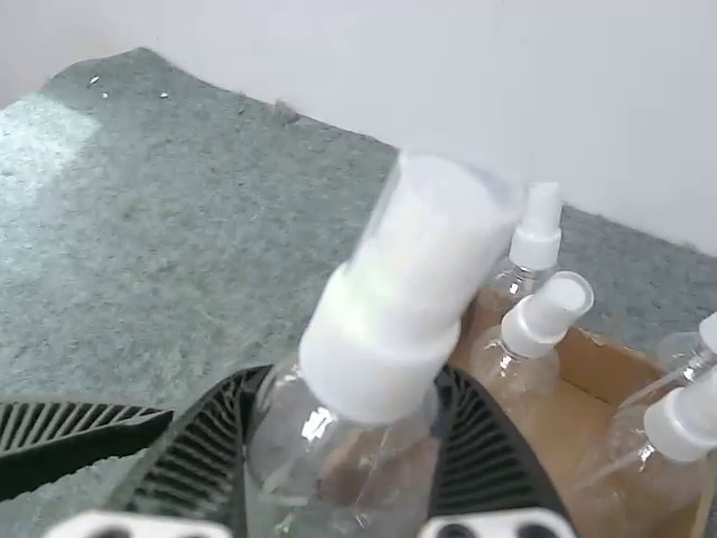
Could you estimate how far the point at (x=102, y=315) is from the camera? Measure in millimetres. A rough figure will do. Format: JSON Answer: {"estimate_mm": 369}
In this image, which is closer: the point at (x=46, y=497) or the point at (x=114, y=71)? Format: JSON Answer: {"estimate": "point at (x=46, y=497)"}
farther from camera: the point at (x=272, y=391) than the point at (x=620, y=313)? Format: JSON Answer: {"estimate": false}
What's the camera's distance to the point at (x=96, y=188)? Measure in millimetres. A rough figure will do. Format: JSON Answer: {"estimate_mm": 471}
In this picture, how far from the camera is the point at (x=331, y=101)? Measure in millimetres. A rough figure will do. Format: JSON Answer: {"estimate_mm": 529}
